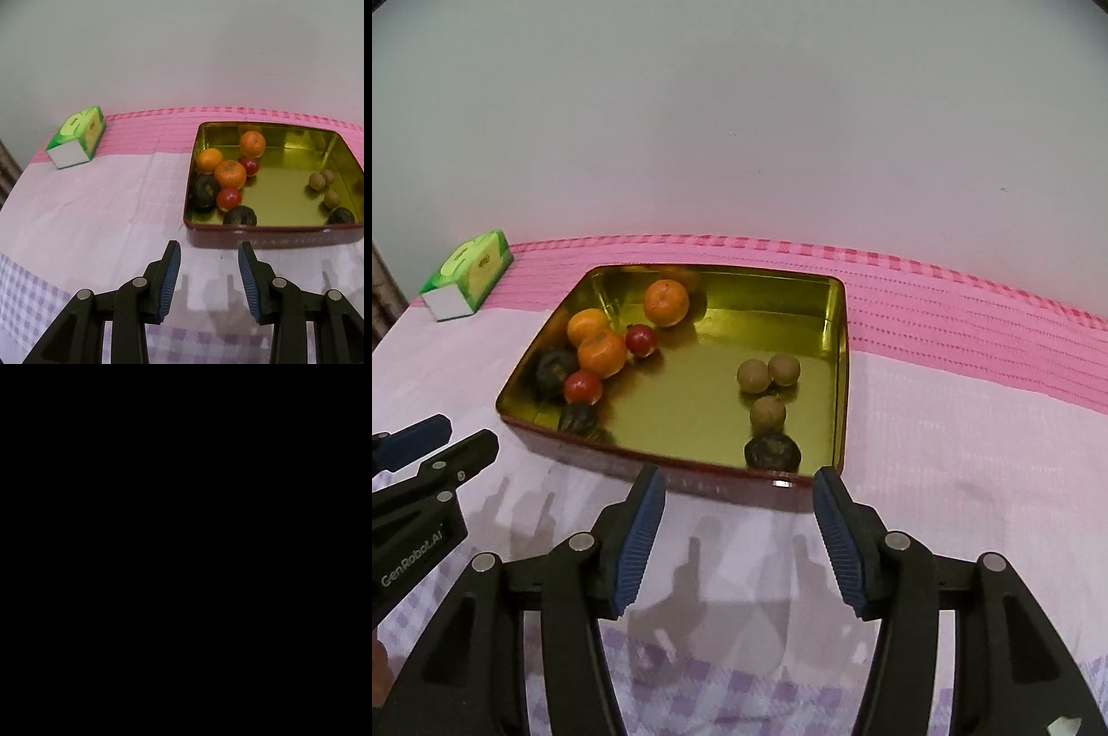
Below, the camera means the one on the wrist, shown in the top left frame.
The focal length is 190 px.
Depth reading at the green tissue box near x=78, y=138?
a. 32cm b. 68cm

a

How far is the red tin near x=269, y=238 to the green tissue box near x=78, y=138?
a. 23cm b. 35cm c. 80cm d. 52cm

b

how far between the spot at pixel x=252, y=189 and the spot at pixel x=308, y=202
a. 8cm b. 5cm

a

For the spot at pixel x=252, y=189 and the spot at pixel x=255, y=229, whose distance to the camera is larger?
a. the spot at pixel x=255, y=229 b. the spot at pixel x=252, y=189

b

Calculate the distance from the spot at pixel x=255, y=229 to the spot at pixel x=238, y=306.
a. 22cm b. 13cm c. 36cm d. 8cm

d

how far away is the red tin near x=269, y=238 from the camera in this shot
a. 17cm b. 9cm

a

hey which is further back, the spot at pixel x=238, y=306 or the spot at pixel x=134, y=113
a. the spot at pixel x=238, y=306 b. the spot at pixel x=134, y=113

b

